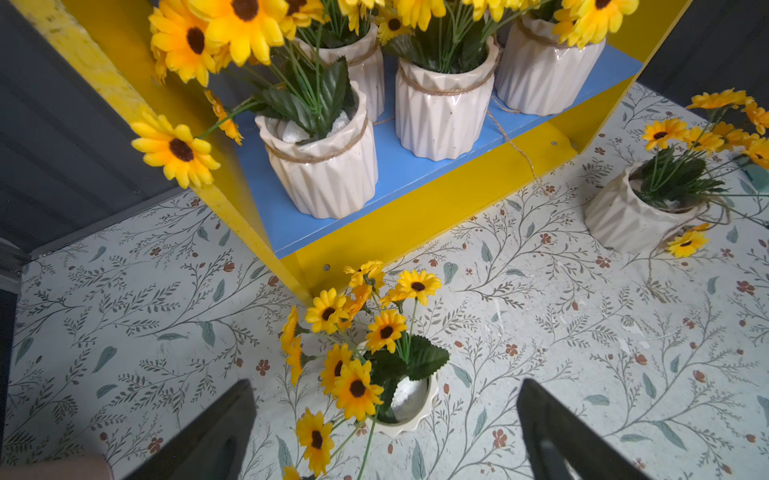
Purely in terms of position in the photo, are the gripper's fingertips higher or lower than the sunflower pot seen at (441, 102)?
Lower.

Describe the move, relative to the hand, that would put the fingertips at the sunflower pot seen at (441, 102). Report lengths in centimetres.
Right by 4.8 centimeters, up by 8.2 centimeters, forward by 18.8 centimeters.

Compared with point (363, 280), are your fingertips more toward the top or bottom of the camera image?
Bottom.

